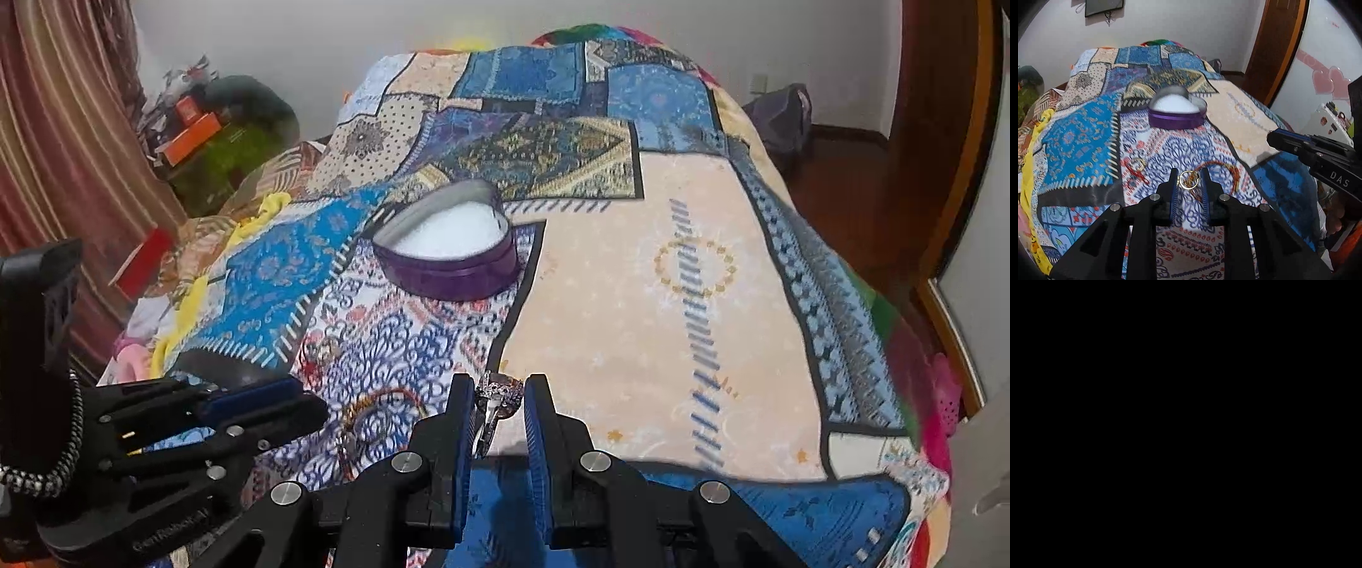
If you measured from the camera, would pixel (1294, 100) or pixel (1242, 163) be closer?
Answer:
Pixel (1242, 163), by the look of it.
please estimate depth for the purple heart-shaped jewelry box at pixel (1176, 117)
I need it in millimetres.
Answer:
About 200 mm from the camera.
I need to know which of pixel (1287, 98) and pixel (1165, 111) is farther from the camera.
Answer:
Pixel (1287, 98), it's more distant.
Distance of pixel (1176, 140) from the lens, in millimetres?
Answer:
Depth: 197 mm.
